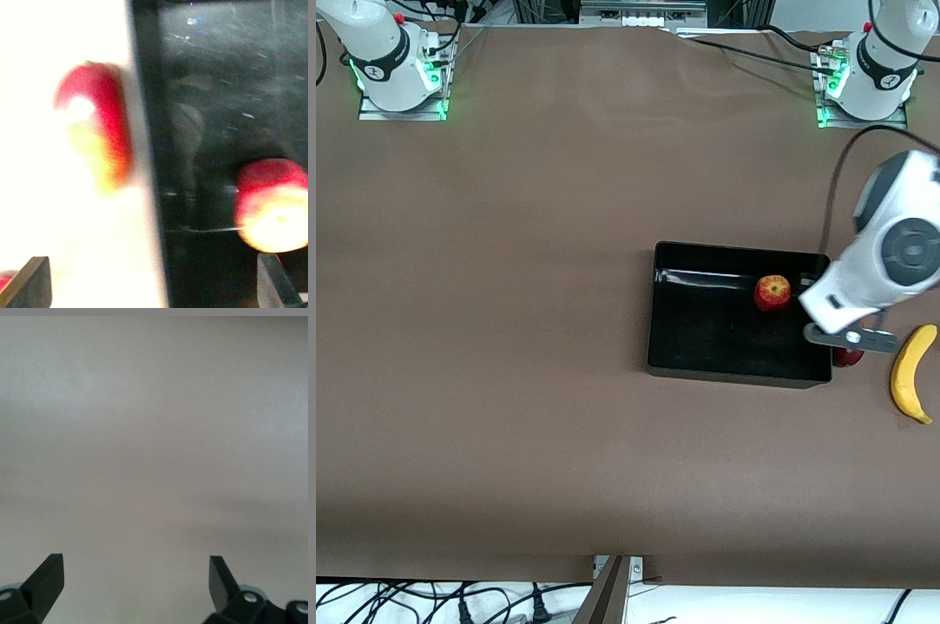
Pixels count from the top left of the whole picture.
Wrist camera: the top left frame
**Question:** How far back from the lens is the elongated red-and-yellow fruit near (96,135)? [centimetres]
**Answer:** 26.1 cm

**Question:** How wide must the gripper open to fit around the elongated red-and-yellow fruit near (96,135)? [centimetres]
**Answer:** 4.5 cm

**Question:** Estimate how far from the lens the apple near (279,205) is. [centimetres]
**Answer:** 26.2 cm

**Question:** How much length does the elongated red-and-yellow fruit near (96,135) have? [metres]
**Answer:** 0.103 m

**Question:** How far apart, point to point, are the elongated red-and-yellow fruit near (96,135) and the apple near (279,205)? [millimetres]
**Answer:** 146 mm

